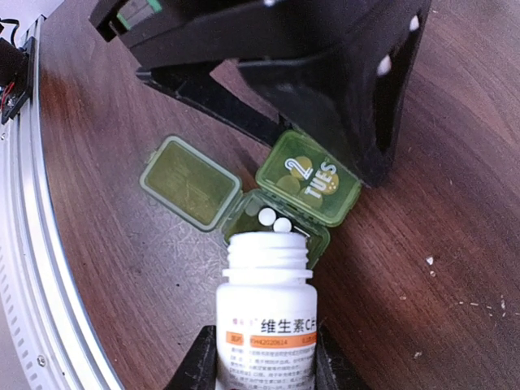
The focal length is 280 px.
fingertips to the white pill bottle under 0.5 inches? no
